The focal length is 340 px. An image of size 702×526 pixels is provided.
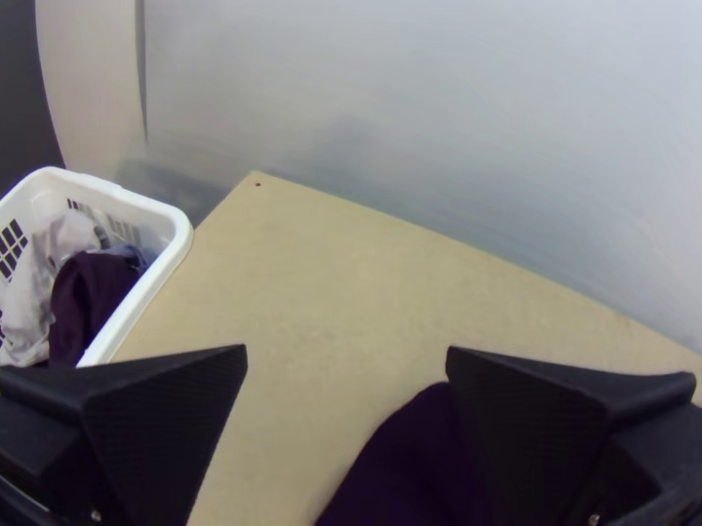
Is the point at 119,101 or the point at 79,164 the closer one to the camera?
the point at 119,101

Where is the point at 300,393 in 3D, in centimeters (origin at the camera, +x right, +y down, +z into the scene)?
(-4.1, 10.6, 25.7)

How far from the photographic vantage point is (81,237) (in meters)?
0.368

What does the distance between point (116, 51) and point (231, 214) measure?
0.568 meters

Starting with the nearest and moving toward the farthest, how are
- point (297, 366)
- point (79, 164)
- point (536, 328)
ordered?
point (297, 366) < point (536, 328) < point (79, 164)

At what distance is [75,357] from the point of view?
0.708ft

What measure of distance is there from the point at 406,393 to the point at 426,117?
0.370 meters

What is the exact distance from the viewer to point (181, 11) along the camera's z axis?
411 millimetres

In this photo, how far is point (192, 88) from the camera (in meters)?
0.517

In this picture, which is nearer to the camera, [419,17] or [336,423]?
[336,423]

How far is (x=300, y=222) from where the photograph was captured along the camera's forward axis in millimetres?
391

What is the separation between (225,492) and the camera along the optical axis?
19.0cm

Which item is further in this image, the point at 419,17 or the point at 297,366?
the point at 419,17

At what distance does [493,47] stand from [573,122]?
153 mm

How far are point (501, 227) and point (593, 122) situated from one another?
23.7cm

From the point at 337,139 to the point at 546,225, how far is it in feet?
1.211

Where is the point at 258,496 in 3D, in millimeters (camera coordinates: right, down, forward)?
(-66, 169, 194)

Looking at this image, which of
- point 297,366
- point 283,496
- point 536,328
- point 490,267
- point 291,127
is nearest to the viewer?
point 283,496

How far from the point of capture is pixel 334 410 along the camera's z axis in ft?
0.827

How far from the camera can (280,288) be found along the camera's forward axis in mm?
323

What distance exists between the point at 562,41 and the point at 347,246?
39.7cm

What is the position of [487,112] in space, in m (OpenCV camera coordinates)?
(0.192, -0.211, 0.409)

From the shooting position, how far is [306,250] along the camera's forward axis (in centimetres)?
36.3
